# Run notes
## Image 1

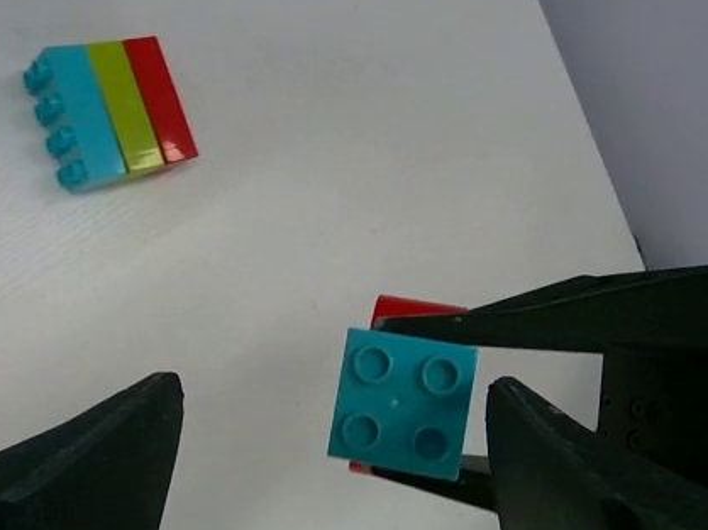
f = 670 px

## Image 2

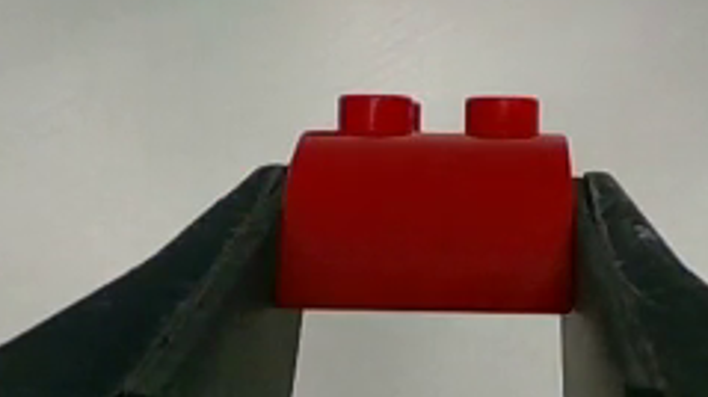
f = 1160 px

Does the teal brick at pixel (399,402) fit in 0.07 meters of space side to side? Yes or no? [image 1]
yes
